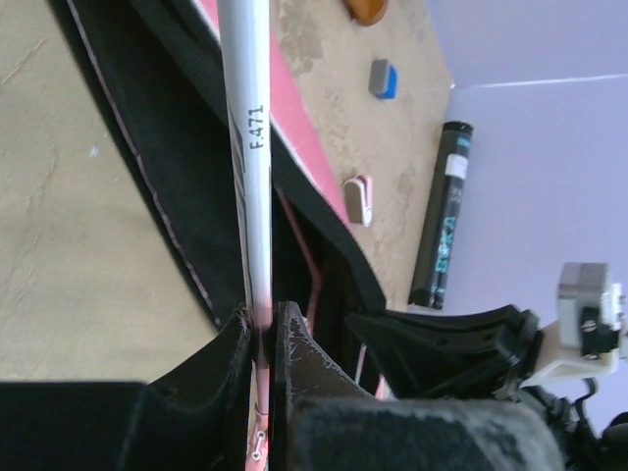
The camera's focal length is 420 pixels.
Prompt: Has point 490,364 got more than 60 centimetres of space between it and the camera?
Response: No.

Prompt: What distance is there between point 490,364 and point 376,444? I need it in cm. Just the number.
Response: 26.3

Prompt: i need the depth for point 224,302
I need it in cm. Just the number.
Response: 36.5

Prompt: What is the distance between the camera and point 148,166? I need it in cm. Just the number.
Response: 28.5

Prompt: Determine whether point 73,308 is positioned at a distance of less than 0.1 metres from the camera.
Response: No.

